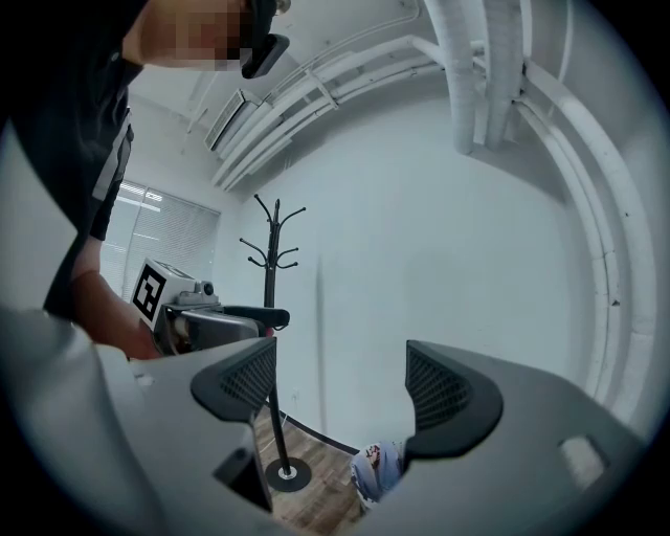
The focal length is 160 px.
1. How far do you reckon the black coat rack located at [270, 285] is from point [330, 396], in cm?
Straight line: 88 cm.
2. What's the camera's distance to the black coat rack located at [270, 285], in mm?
Its depth is about 763 mm.
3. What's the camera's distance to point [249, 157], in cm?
Close to 154 cm.
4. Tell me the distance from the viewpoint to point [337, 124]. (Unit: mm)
About 1335 mm from the camera.
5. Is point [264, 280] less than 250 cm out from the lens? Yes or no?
Yes
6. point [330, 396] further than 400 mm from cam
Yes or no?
Yes
